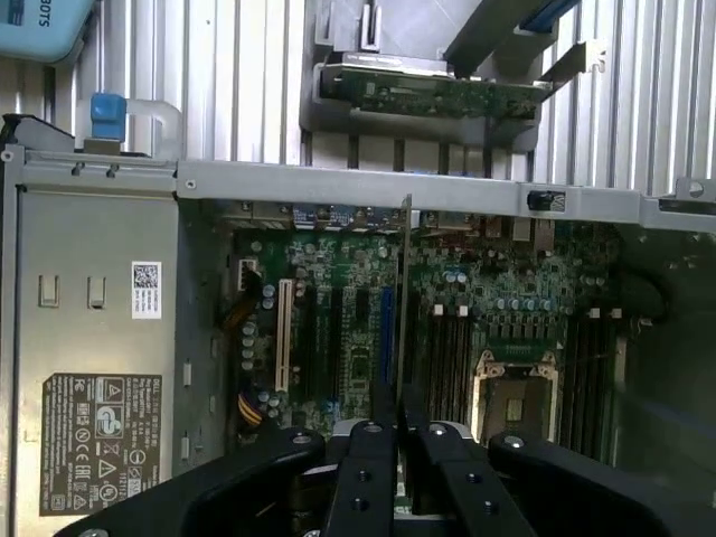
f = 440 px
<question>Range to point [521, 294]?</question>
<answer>roughly 373 mm</answer>
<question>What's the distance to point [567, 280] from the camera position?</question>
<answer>roughly 378 mm</answer>
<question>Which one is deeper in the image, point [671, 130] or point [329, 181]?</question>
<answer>point [671, 130]</answer>
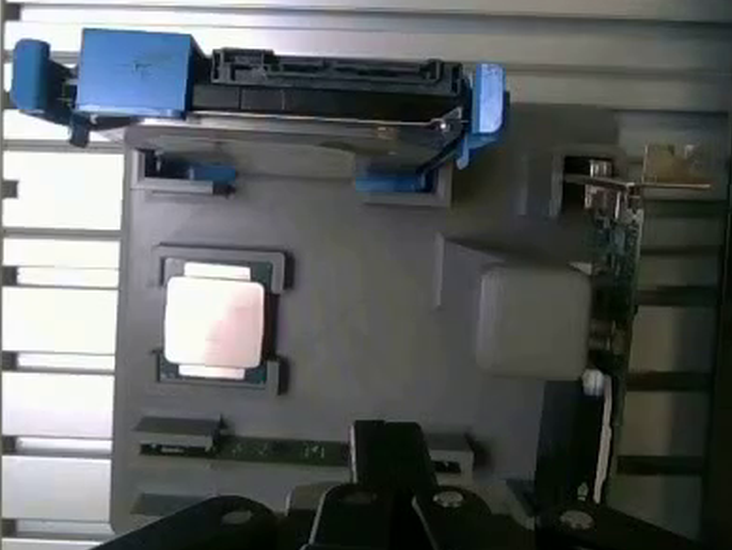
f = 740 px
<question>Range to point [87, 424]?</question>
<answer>roughly 340 mm</answer>
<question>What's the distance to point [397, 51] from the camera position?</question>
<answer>roughly 329 mm</answer>
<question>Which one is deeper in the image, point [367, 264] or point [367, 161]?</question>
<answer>point [367, 264]</answer>
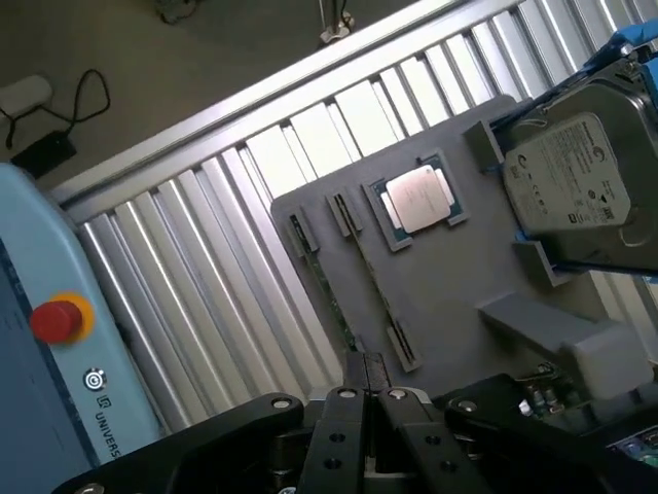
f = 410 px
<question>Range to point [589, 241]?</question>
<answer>roughly 235 mm</answer>
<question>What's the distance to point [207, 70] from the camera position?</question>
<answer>roughly 1162 mm</answer>
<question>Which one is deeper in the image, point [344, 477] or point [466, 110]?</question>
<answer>point [466, 110]</answer>
